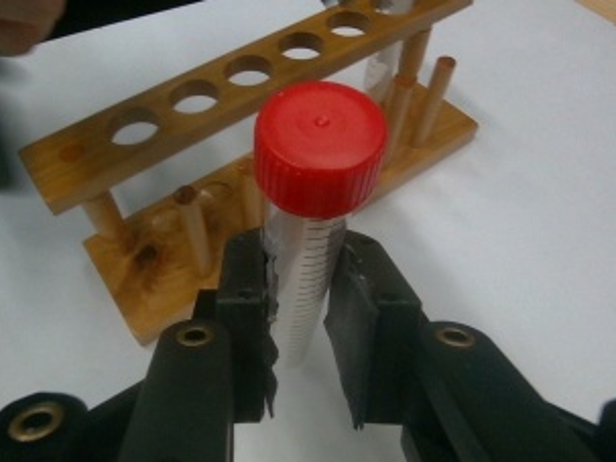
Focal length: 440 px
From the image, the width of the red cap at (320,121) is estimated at two centimetres.
